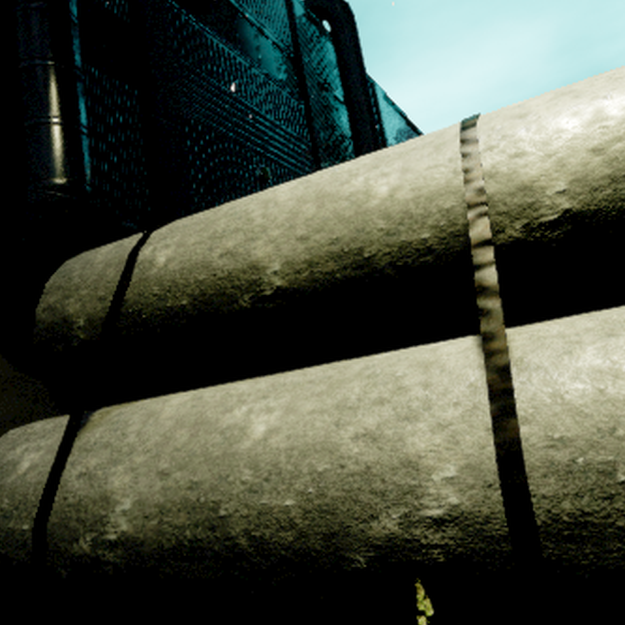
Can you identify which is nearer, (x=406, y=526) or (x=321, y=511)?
(x=406, y=526)

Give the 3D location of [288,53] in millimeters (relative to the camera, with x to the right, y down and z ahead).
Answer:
(-772, -8372, 18689)

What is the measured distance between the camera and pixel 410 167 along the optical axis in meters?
4.32

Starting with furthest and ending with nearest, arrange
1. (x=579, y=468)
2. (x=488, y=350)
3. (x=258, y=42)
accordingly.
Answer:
(x=258, y=42) > (x=488, y=350) > (x=579, y=468)

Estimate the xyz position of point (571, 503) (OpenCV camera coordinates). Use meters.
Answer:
(1.13, 0.82, 2.71)

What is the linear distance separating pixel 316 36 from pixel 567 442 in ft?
70.7

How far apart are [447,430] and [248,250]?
2.32 meters

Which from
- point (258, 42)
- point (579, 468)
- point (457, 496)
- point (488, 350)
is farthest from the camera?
point (258, 42)

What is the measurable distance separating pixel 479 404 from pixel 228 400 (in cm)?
177

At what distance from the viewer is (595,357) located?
2995 millimetres

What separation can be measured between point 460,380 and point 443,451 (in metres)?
0.42

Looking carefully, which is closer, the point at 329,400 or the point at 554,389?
the point at 554,389

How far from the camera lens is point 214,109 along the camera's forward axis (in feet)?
45.3

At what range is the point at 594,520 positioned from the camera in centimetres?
266

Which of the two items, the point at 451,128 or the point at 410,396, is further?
the point at 451,128

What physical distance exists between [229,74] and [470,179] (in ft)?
40.9

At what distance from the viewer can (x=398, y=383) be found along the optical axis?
348cm

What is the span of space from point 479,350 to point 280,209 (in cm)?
208

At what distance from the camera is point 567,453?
9.11 ft

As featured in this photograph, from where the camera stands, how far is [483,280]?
3465 mm

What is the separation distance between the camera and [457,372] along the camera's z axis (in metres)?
3.34

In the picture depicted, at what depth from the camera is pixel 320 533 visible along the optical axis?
323 centimetres

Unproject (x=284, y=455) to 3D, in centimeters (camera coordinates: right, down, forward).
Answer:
(-16, 80, 351)
